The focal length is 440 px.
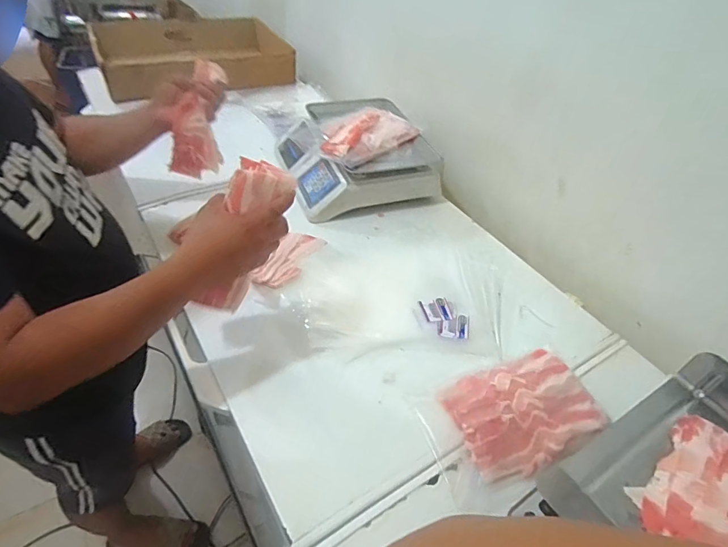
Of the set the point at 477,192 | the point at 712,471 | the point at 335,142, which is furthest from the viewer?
the point at 477,192

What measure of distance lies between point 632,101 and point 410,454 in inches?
27.41

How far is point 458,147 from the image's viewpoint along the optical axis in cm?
105.3

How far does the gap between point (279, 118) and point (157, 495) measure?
4.251ft

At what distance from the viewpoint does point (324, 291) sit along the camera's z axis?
31.62 inches

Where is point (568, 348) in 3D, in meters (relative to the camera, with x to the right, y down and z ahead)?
(0.359, 0.132, 0.767)

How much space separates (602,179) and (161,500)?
5.284 feet

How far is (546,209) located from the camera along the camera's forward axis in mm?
945

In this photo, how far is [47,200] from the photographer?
62.4 centimetres

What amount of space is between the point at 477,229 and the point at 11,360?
2.757 feet

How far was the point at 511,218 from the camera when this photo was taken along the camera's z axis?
3.395ft

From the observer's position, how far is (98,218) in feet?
2.43

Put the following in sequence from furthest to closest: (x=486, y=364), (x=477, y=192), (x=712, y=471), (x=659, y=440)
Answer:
1. (x=477, y=192)
2. (x=486, y=364)
3. (x=659, y=440)
4. (x=712, y=471)

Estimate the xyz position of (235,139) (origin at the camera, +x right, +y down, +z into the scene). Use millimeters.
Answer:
(-341, -355, 1156)

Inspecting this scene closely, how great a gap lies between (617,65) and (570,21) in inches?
4.58

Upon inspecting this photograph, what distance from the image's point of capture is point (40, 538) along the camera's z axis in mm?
1319

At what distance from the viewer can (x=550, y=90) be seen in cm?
84.8

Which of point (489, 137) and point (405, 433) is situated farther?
point (489, 137)

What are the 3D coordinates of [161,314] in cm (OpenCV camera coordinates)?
(-27.3, 5.5, 58.9)

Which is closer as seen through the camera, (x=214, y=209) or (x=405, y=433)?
(x=214, y=209)

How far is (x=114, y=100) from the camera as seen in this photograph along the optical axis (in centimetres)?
126.5

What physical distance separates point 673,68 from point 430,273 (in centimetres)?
51.4

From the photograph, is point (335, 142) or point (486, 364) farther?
point (335, 142)
